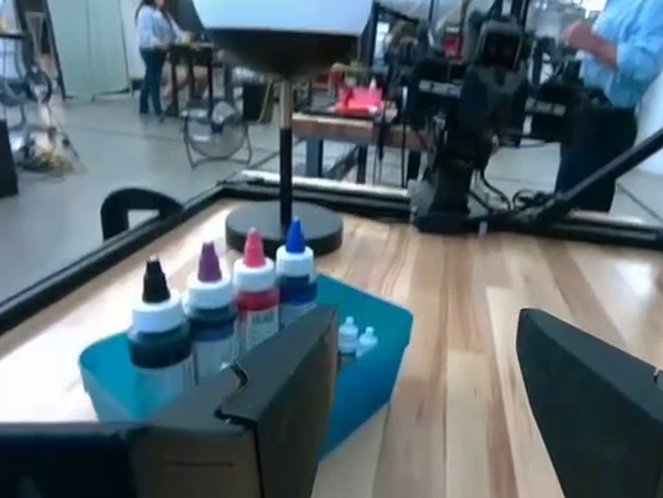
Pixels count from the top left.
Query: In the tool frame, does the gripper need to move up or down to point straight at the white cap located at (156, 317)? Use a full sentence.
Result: In the tool frame, pointing straight at the white cap located at (156, 317) requires the gripper to move down.
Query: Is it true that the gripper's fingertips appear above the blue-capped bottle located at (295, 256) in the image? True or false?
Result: False.
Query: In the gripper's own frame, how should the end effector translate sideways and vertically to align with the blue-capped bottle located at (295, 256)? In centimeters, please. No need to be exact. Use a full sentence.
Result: The alignment correction needed for the blue-capped bottle located at (295, 256) in the gripper frame is 8 cm left and 7 cm down.
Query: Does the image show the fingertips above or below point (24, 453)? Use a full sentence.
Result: In the image, the fingertips are above point (24, 453).
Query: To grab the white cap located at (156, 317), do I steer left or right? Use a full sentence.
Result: To bring the tool in line with the white cap located at (156, 317), nudge it left.
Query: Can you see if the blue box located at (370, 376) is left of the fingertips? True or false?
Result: true
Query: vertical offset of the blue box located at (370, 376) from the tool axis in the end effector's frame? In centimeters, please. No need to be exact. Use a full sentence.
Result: The gripper's vertical error to the blue box located at (370, 376), expressed in its own frame, is 13 cm down.
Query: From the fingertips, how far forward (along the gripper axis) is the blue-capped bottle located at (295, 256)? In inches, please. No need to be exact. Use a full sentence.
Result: Depth-wise, along the approach, the blue-capped bottle located at (295, 256) lies in front of the fingers by 9 in.
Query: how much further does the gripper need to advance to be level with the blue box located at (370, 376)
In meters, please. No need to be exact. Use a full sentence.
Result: In the gripper's forward direction, the gap from the tips to the blue box located at (370, 376) measures 0.18 m.
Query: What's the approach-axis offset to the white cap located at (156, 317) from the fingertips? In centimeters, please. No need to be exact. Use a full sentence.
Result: Depth-wise, along the approach, the white cap located at (156, 317) lies in front of the fingers by 14 cm.
